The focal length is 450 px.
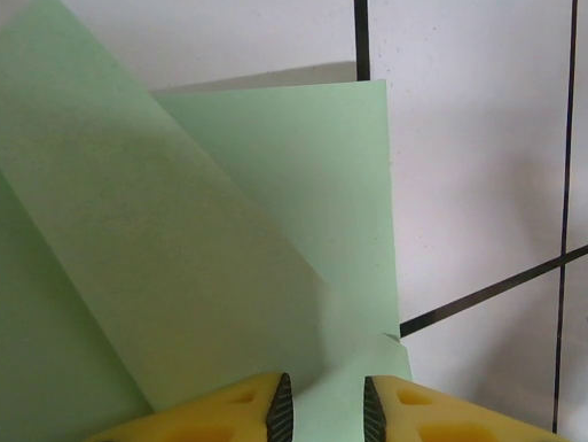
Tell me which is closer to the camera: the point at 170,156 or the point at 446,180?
the point at 170,156

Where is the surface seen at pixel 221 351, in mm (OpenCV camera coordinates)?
(-13, 25, 85)

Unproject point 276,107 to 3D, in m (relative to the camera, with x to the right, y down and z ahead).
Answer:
(-0.003, -0.022, 0.087)

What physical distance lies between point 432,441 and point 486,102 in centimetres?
9.5

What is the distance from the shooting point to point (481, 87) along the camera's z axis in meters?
0.124

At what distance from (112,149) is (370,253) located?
6.0 cm

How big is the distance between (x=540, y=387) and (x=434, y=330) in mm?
77

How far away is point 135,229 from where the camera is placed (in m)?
0.075

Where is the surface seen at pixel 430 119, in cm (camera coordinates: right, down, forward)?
(3.4, -2.5, 11.3)

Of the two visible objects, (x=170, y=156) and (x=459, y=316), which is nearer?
(x=170, y=156)

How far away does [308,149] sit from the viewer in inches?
3.64

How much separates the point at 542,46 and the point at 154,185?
0.429ft

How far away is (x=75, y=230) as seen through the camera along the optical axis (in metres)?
0.070

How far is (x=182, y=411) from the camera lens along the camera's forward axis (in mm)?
74

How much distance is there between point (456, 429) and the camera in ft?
0.224

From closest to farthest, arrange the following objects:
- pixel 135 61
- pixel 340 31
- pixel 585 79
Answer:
pixel 135 61, pixel 340 31, pixel 585 79

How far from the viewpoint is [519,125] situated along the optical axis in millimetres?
137

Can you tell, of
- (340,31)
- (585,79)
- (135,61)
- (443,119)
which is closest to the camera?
(135,61)

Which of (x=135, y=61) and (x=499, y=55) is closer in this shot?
(x=135, y=61)

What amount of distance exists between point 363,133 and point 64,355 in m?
0.071

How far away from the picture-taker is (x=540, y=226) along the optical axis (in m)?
0.151

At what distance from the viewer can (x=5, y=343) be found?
2.60 inches

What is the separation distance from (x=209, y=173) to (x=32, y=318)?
0.035 metres
